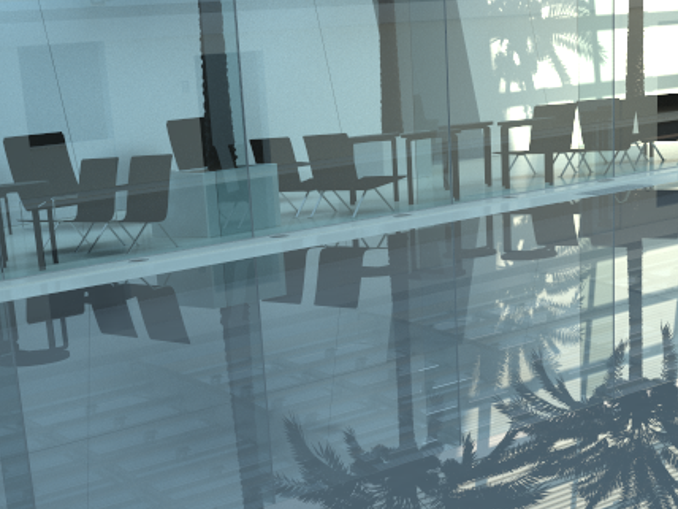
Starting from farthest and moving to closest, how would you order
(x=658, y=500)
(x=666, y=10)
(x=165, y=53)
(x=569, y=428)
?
(x=666, y=10) → (x=165, y=53) → (x=569, y=428) → (x=658, y=500)

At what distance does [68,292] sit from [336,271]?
85.5 inches

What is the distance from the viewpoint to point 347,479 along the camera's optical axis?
16.3 ft

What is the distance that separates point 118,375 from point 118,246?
5653mm

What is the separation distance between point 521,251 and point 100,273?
3.62m

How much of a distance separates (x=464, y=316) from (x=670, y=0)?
10954mm

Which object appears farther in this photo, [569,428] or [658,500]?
[569,428]

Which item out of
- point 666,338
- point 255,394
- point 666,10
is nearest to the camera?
point 255,394

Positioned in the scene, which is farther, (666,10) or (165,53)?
(666,10)

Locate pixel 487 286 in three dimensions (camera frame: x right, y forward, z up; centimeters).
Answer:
(99, 963, -23)

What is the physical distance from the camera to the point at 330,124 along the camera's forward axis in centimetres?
1466

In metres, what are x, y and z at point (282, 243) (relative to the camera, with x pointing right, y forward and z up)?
(-0.54, 13.54, 0.10)

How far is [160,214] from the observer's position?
1326cm

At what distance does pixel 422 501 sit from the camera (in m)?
4.61

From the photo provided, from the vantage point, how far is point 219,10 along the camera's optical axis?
13670 millimetres

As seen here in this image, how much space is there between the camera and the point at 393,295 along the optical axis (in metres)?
9.55

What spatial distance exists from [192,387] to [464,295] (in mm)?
2871

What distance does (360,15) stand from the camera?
14.9 meters

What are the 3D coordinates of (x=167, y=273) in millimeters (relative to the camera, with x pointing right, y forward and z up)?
(-1472, 12026, -155)

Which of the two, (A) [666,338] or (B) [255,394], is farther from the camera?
(A) [666,338]

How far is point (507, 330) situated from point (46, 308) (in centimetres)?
403

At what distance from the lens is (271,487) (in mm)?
4918

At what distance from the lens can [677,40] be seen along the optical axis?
18.5 metres
